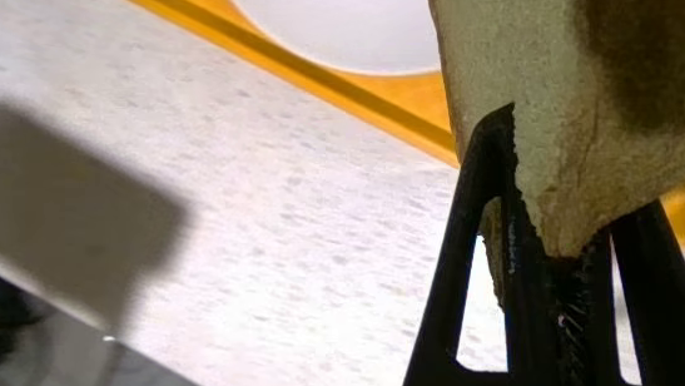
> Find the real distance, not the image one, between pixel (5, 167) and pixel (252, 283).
~15.7 centimetres
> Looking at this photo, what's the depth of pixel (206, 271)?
It's 43.2 centimetres away.
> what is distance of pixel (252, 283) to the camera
Roughly 42.3 centimetres from the viewpoint.
